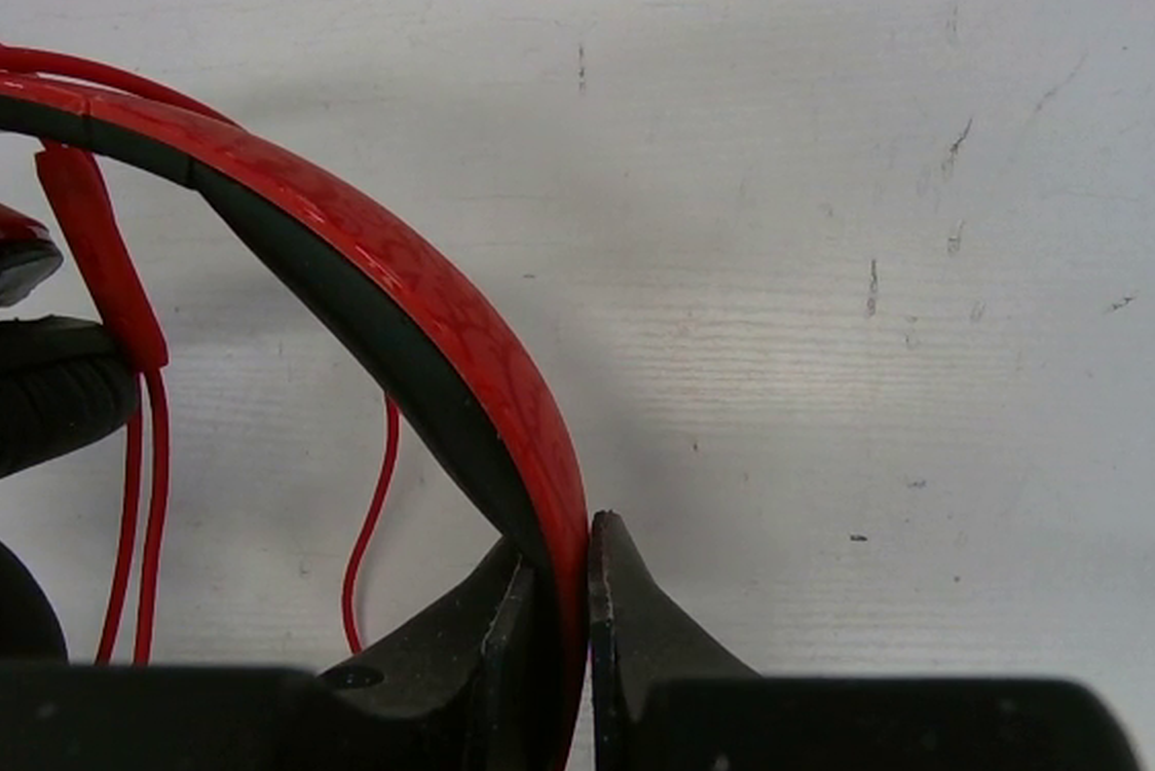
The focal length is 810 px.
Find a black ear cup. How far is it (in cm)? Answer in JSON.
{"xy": [40, 389], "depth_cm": 14.1}
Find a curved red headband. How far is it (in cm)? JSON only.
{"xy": [401, 307], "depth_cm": 10.9}
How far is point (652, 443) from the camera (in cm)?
23.0
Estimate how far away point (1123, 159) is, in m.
0.21
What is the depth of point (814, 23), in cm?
22.1
